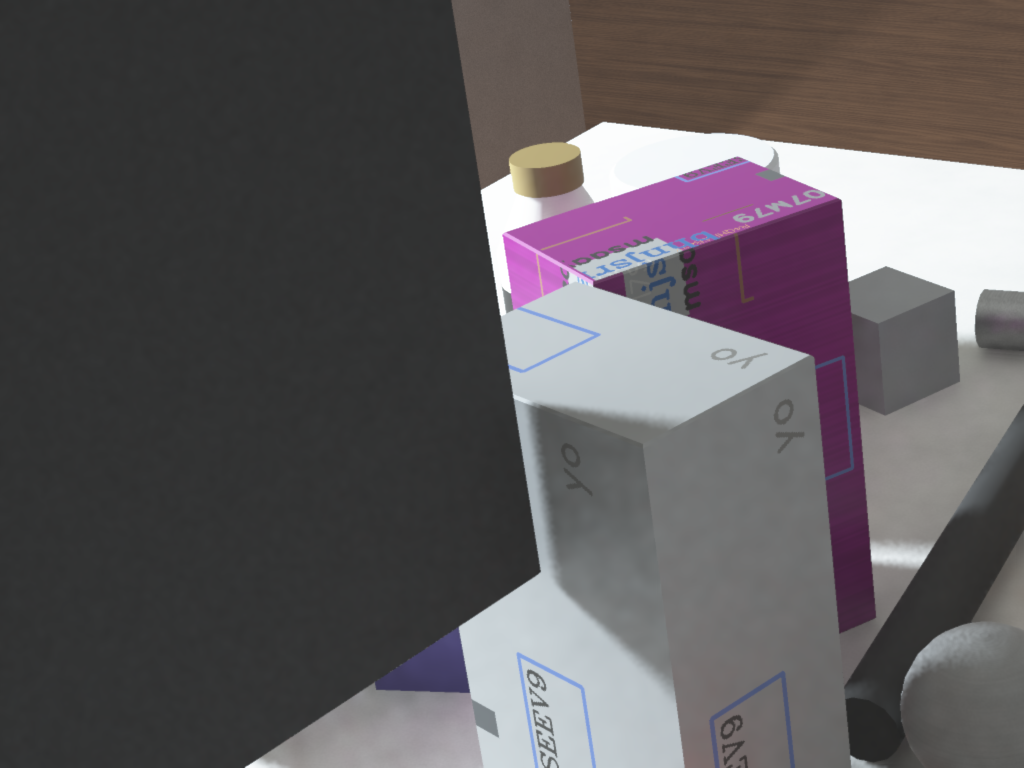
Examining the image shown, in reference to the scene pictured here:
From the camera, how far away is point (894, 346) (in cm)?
92.0

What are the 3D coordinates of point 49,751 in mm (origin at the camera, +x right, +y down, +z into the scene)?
(-109, 87, 510)

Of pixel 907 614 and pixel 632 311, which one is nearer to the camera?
pixel 632 311

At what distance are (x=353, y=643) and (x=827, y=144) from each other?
8.974ft

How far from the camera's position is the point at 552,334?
641mm

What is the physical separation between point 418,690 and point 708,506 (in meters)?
0.23

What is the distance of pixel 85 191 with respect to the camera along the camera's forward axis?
48.5cm

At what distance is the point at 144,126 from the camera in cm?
49.3

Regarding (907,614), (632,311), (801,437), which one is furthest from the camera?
(907,614)

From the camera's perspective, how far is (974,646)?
664 millimetres

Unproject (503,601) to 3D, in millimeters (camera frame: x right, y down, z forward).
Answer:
(-3, 66, 653)

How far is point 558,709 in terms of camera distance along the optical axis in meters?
0.65

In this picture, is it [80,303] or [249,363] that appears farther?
[249,363]

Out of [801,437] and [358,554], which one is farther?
[801,437]

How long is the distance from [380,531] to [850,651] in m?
0.26

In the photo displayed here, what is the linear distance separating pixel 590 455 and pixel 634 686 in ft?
0.24

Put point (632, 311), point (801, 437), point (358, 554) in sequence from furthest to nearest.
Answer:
1. point (632, 311)
2. point (801, 437)
3. point (358, 554)

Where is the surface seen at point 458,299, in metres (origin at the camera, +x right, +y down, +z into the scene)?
(-0.014, -0.023, 0.578)

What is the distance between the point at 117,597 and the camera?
51.5 centimetres

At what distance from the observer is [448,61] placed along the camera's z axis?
0.56 meters

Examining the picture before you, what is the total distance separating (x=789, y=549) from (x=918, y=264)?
48.2 centimetres

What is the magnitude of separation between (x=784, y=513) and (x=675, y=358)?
53 millimetres

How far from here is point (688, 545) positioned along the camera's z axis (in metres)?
0.59
